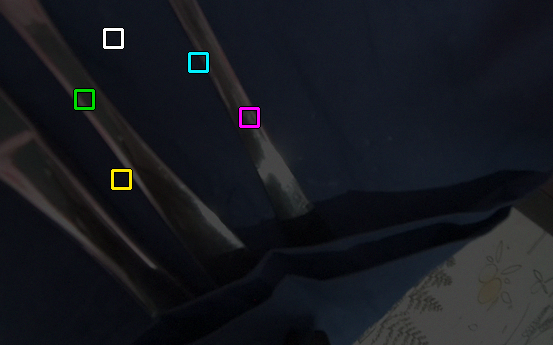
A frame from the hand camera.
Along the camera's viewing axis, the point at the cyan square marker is 7 cm out.
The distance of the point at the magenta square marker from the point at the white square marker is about 3 cm.
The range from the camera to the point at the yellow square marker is 8 cm.
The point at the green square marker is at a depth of 7 cm.
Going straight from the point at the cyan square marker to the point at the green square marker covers 2 cm.
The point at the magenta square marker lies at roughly 8 cm from the camera.
